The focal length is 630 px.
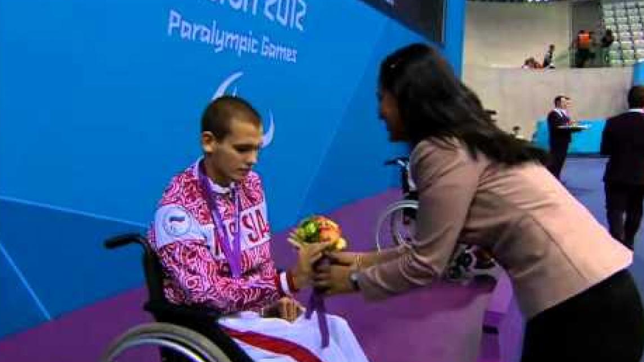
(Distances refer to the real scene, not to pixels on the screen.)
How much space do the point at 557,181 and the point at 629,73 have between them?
1539 cm

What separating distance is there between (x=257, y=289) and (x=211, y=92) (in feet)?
6.14

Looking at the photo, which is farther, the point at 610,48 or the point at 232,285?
the point at 610,48

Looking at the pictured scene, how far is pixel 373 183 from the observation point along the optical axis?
6553 mm

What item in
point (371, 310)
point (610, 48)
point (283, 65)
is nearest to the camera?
point (371, 310)

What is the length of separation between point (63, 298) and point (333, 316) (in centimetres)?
134

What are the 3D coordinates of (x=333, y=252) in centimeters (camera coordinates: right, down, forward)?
(3, 18, 161)

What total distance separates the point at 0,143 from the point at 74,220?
0.50 metres

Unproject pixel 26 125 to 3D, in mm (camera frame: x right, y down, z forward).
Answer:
(-1063, -200, 2264)

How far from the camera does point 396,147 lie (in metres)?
7.39

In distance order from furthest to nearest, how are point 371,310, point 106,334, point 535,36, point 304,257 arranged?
point 535,36, point 371,310, point 106,334, point 304,257

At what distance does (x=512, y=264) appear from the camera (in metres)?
1.42

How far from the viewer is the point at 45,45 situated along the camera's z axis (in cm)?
231

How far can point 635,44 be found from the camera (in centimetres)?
1735

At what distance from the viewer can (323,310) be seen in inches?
64.8

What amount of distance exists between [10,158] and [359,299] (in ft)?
5.46

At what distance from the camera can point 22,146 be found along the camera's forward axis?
227 cm

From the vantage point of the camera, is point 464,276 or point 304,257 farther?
point 464,276

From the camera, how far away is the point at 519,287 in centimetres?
143

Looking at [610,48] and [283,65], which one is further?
[610,48]

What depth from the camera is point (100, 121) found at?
2.63m

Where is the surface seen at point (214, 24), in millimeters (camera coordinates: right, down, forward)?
(-564, -820, 3310)

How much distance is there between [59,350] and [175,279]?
3.03ft
